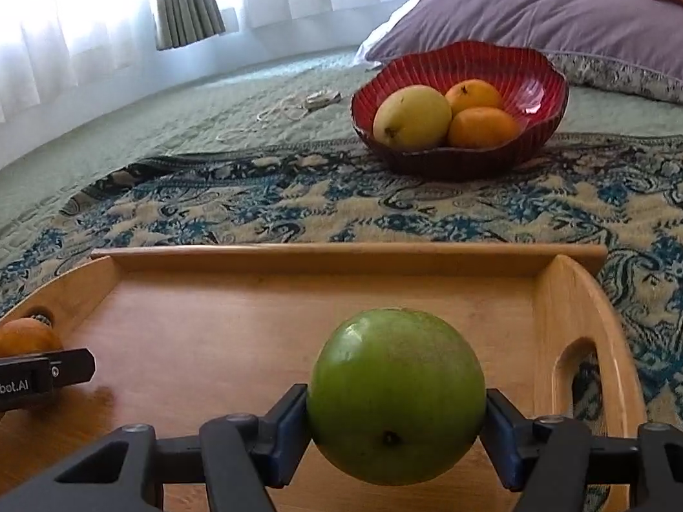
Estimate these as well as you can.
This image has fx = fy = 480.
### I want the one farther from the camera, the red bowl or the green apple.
red bowl

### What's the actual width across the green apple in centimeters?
4.5

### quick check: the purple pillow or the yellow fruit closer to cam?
yellow fruit

